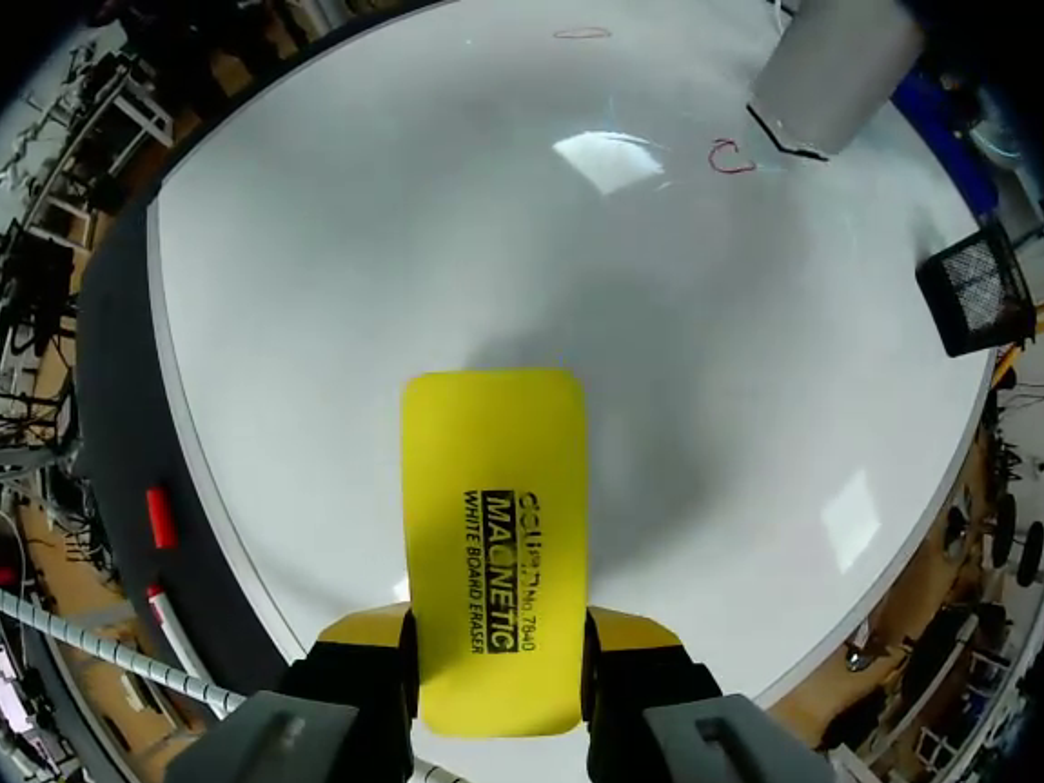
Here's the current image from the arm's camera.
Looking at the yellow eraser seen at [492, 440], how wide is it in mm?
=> 43 mm
